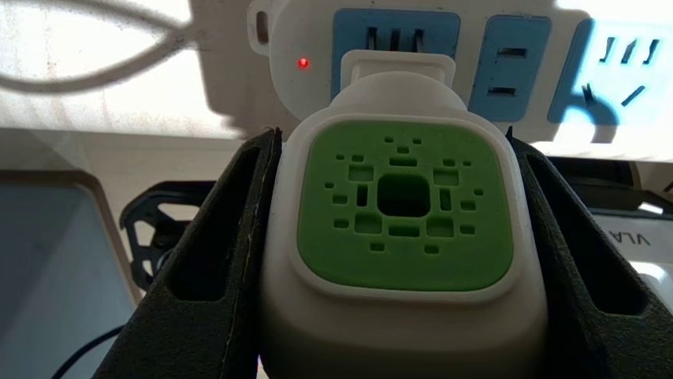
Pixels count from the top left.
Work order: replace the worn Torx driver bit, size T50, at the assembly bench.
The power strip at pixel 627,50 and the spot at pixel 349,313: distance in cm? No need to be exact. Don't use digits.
Thirteen centimetres
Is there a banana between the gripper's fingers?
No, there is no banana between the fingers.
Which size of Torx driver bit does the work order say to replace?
The work order says to replace the T50 bit.
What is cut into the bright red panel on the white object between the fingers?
The panel is green, not red; it has square and rectangular recesses.
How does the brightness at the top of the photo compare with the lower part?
The top has strong, glaring bright patches, while the lower part is much dimmer.
